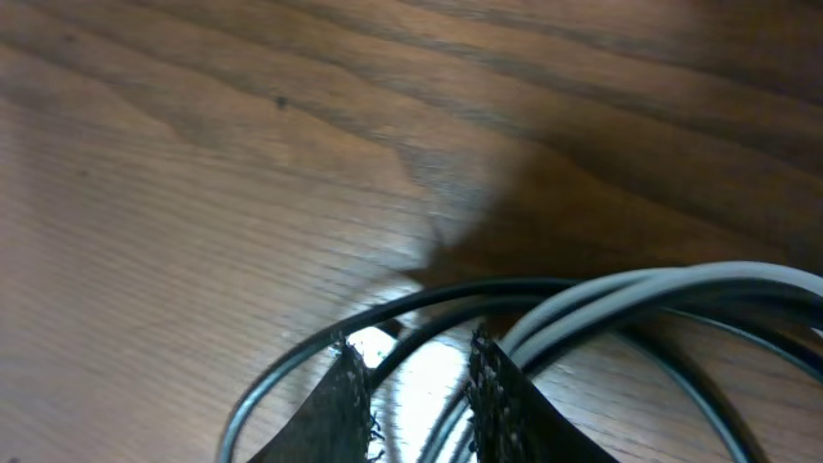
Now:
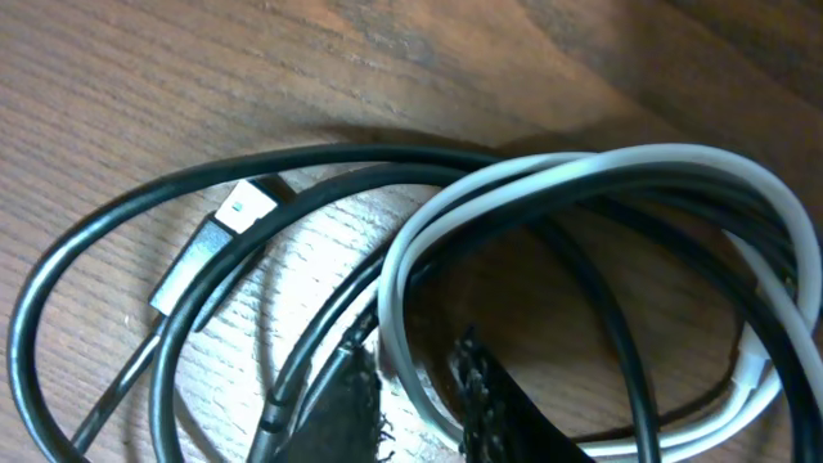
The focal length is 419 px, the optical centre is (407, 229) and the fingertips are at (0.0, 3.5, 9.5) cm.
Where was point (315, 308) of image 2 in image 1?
[432, 416]
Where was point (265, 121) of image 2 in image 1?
[370, 270]
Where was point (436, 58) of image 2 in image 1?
[497, 204]
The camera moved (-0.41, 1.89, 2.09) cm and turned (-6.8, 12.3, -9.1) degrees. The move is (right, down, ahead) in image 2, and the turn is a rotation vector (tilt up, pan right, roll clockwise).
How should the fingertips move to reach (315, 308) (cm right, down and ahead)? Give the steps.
Same point in image 1: (432, 416)
Lens distortion: small
Corrected for the turn = (432, 416) rotated by (6.8, -12.3, 9.1) degrees = (317, 356)
Parallax in y = 356 - 308 = 48 px
Pixels from centre = 356 - 229 = 127 px
Depth = (focal length × move down - pixels from centre × move ahead) / parallax = (419 × 1.89 - 127 × 2.09) / 48 = (791.91 - 265.43) / 48 = 526.48 / 48 = 11.0 cm
Right of the camera = (x - centre x) × depth / focal length = (315 - 407) × 11.0 / 419 = -2.4 cm
Down from the camera = (y - centre y) × depth / focal length = (308 - 229) × 11.0 / 419 = 2.1 cm
Offset = (right, down, depth) - fingertips = (-2.4, 2.1, 11.0) - (0.0, 3.5, 9.5) = (-2.4, -1.4, 1.5) cm
Would the fingertips close on that exact spot? no
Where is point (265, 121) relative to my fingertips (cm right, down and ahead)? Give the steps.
Same point in image 1: (370, 270)
Lens distortion: small
Corrected for the turn = (370, 270) rotated by (6.8, -12.3, 9.1) degrees = (274, 207)
Parallax in y = 207 - 121 = 86 px
Pixels from centre = 207 - 229 = -22 px
Depth = (focal length × move down - pixels from centre × move ahead) / parallax = (419 × 1.89 - (-22) × 2.09) / 86 = (791.91 - (-45.98)) / 86 = 837.89 / 86 = 9.7 cm
Right of the camera = (x - centre x) × depth / focal length = (265 - 407) × 9.7 / 419 = -3.3 cm
Down from the camera = (y - centre y) × depth / focal length = (121 - 229) × 9.7 / 419 = -2.5 cm
Offset = (right, down, depth) - fingertips = (-3.3, -2.5, 9.7) - (0.0, 3.5, 9.5) = (-3.3, -6.0, 0.2) cm
Would the fingertips close on that exact spot? no
